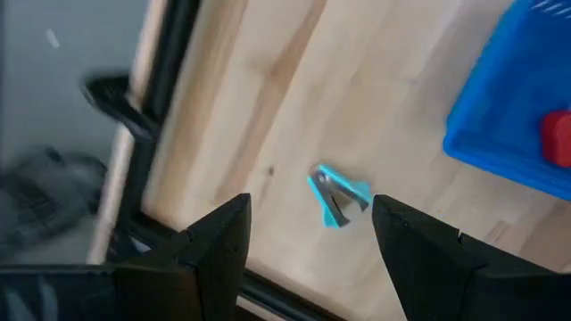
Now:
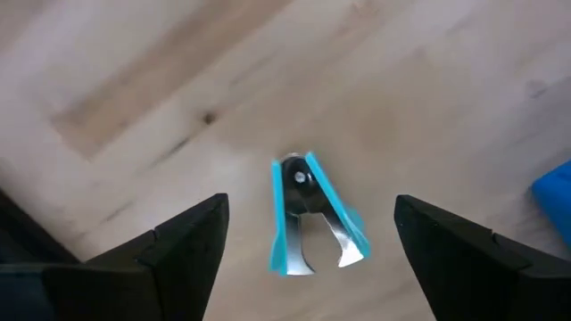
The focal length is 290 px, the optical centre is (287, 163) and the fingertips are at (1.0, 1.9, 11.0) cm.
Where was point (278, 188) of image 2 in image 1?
[314, 187]
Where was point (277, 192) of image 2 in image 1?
[314, 189]
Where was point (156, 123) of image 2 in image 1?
[251, 185]
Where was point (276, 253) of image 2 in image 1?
[325, 219]
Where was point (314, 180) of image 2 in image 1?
[329, 178]
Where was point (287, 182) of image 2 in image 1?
[317, 183]
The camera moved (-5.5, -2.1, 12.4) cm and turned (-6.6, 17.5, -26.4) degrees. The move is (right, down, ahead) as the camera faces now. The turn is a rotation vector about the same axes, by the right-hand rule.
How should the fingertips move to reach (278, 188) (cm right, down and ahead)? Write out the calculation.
Match in image 1: (314, 187)
Lens distortion: small
Corrected for the turn = (314, 187) rotated by (6.6, -17.5, 26.4) degrees = (221, 144)
Disparity in x = 221 - 278 = -57 px
Pixels from centre = 221 - 287 = -66 px
Depth = (focal length * move right - pixels from centre * move ahead) / disparity = (290 * (-5.5) - (-66) * 12.4) / (-57) = (-1595 - (-818.4)) / (-57) = -776.6 / (-57) = 13.6 cm
Right of the camera = (x - centre x) * depth / focal length = (278 - 287) * 13.6 / 290 = -0.4 cm
Down from the camera = (y - centre y) * depth / focal length = (188 - 163) * 13.6 / 290 = 1.2 cm
From the fingertips = (right, down, depth) - fingertips = (-0.4, 1.2, 13.6) - (1.0, 1.9, 11.0) = (-1.4, -0.7, 2.6) cm
Between the fingers? no
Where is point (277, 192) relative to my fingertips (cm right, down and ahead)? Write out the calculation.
Match in image 1: (314, 189)
Lens distortion: small
Corrected for the turn = (314, 189) rotated by (6.6, -17.5, 26.4) degrees = (220, 146)
Disparity in x = 220 - 277 = -57 px
Pixels from centre = 220 - 287 = -67 px
Depth = (focal length * move right - pixels from centre * move ahead) / disparity = (290 * (-5.5) - (-67) * 12.4) / (-57) = (-1595 - (-830.8)) / (-57) = -764.2 / (-57) = 13.4 cm
Right of the camera = (x - centre x) * depth / focal length = (277 - 287) * 13.4 / 290 = -0.5 cm
Down from the camera = (y - centre y) * depth / focal length = (192 - 163) * 13.4 / 290 = 1.3 cm
From the fingertips = (right, down, depth) - fingertips = (-0.5, 1.3, 13.4) - (1.0, 1.9, 11.0) = (-1.5, -0.6, 2.4) cm
Between the fingers? no
